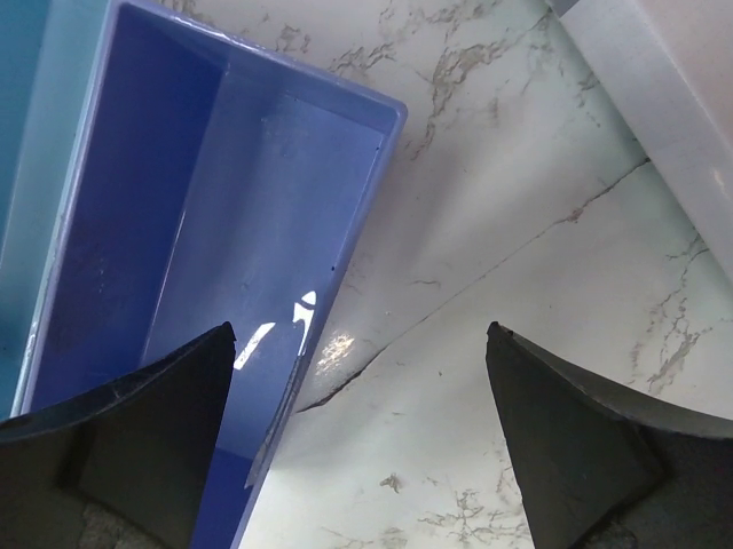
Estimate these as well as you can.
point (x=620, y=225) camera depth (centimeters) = 17.7
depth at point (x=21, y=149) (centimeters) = 18.8
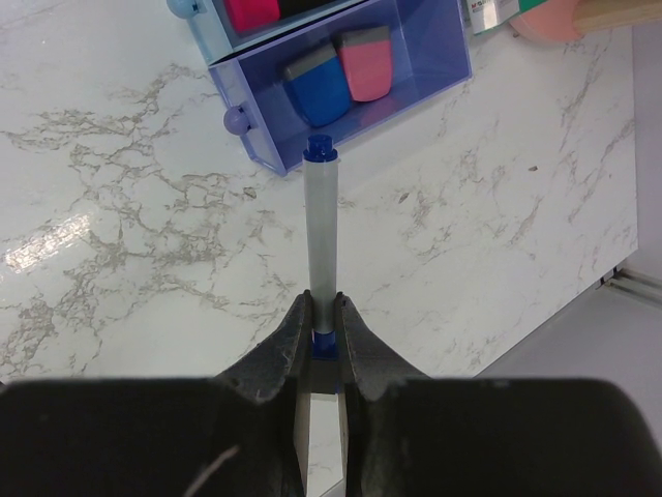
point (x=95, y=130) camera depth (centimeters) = 27.3
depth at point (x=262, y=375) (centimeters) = 7.9
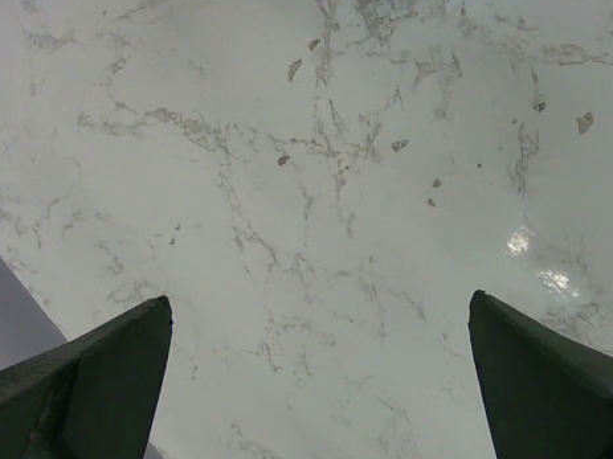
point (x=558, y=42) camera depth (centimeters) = 27.3
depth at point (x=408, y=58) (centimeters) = 31.4
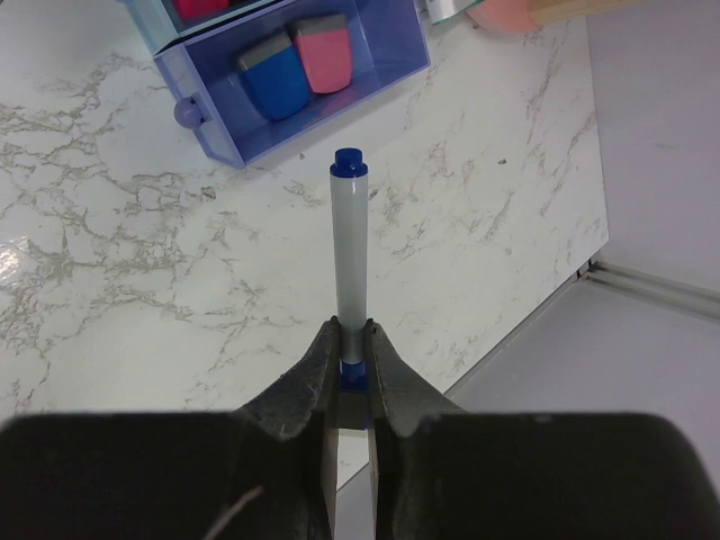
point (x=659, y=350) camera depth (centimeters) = 56.4
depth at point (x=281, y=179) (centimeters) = 36.3
